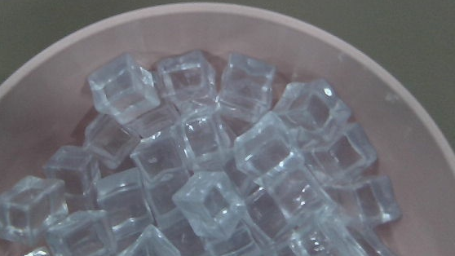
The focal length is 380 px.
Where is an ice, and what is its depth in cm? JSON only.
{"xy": [32, 205], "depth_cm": 16.3}
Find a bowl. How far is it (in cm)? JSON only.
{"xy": [37, 112], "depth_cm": 15.6}
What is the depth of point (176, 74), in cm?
17.8
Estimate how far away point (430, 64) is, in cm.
24.0
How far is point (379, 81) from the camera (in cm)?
13.9
